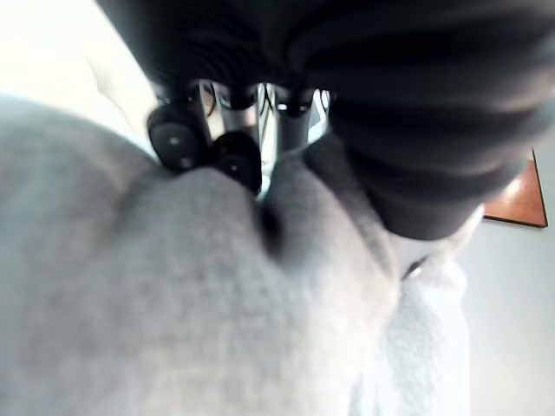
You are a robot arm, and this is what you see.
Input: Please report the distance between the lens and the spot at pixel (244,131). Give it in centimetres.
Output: 11.1 centimetres
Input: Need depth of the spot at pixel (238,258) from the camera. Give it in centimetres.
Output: 6.0 centimetres
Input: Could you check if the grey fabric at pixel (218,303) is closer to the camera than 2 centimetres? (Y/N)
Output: N
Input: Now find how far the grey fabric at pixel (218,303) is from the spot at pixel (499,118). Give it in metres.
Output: 0.062 metres
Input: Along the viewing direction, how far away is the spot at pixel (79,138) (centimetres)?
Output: 6.7 centimetres
